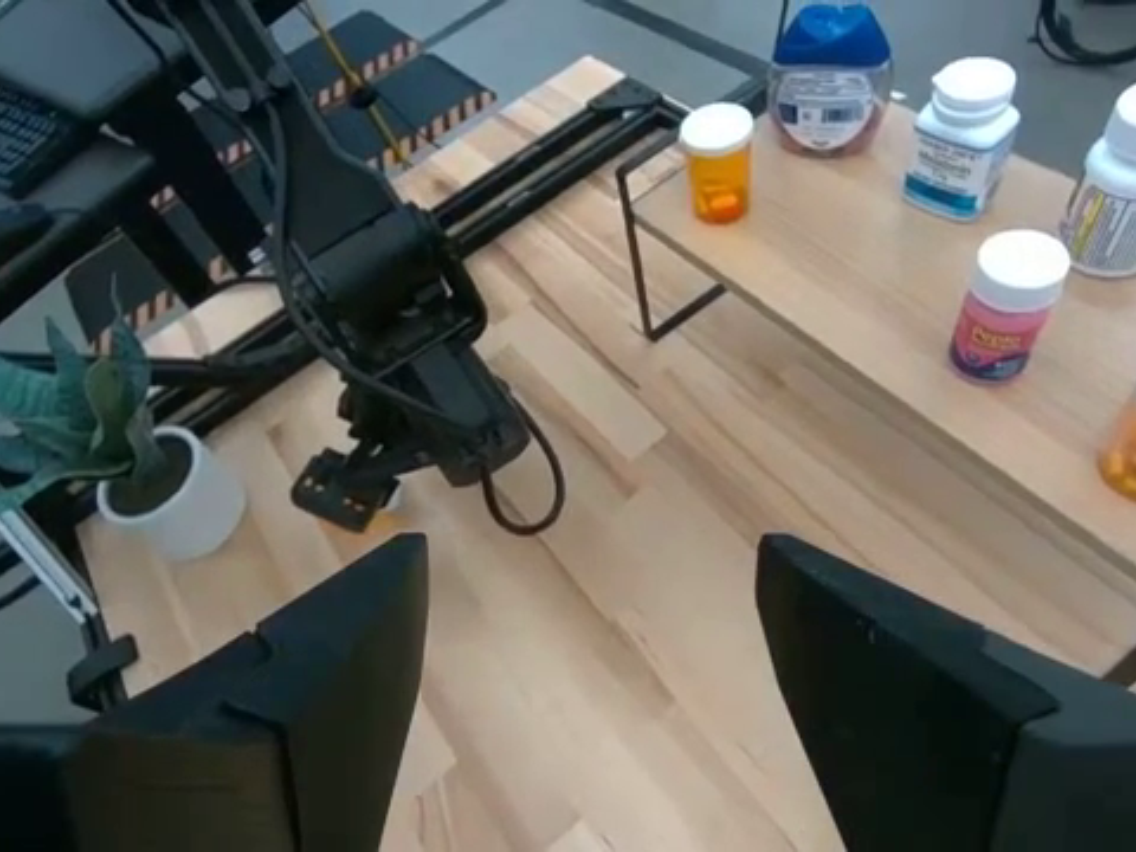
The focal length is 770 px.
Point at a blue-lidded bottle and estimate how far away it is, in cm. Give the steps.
Pixel: (831, 60)
Endpoints: (772, 78), (891, 78)
Size in pixels = 891 - 772 = 119 px
Real size ~ 7.2 cm
Distance = focal length * real size / size in pixels = 770 * 7.2 / 119 = 46.6 cm
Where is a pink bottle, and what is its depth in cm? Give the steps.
Pixel: (1021, 256)
Endpoints: (983, 383), (1034, 230)
Size in pixels = sqrt((1034 - 983)**2 + (383 - 230)**2) = 161 px
Real size ~ 8.2 cm
Distance = focal length * real size / size in pixels = 770 * 8.2 / 161 = 39.2 cm
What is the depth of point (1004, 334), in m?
0.377
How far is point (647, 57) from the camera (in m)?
2.412
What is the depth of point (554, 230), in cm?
79.0
